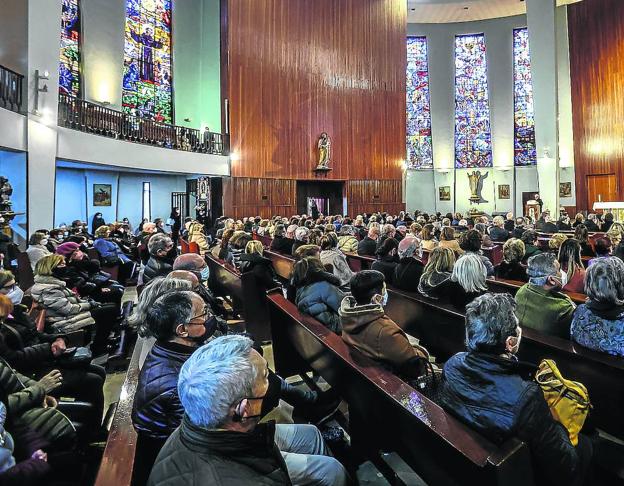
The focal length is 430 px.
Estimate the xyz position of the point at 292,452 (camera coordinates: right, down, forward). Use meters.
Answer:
(-0.08, 0.89, 1.85)

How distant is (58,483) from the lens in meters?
1.84

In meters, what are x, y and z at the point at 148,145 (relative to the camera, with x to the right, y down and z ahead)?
(-4.28, -2.55, 11.34)

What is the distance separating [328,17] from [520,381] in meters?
17.4

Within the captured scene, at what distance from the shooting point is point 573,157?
16.7m

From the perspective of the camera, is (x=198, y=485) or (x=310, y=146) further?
(x=310, y=146)

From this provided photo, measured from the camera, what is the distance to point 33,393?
1.92 m

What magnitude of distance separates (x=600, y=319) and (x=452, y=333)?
0.95 meters

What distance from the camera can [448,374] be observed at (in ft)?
5.57

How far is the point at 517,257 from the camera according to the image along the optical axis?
4.22 metres

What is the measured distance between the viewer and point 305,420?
8.40ft

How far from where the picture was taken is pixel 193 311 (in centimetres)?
182

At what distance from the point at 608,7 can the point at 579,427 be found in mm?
19267

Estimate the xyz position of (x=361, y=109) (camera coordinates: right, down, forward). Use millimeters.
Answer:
(1967, -5305, 17203)

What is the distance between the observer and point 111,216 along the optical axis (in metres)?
13.3

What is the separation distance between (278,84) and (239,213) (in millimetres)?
4917

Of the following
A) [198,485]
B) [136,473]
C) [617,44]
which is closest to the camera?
[198,485]

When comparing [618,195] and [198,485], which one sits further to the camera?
[618,195]

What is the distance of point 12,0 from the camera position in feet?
24.0

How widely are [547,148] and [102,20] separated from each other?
622 inches

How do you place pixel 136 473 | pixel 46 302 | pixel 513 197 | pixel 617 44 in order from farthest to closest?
pixel 513 197
pixel 617 44
pixel 46 302
pixel 136 473

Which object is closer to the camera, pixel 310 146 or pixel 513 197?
pixel 310 146

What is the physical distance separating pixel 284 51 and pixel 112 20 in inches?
224
